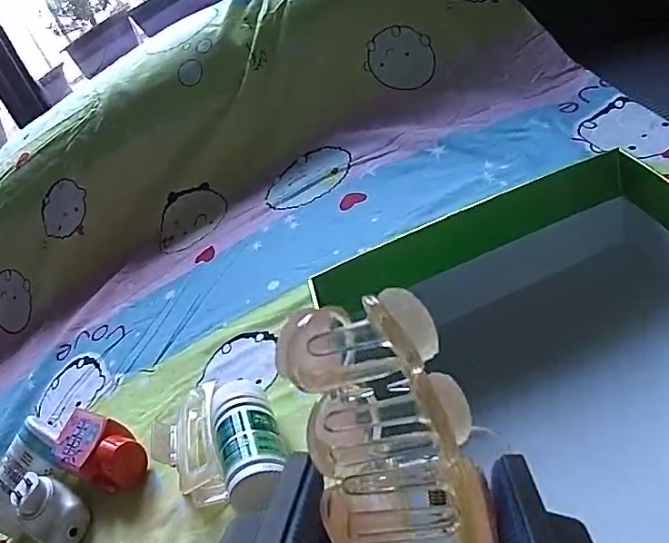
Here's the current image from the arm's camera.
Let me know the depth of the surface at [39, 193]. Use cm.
~64.5 centimetres
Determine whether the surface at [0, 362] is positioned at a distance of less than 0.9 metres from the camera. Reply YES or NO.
YES
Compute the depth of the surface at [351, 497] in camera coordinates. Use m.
~0.109 metres
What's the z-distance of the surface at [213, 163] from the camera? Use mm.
~649 millimetres
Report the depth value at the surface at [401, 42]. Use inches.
~23.4 inches
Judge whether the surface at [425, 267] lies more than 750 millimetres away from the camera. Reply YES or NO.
NO
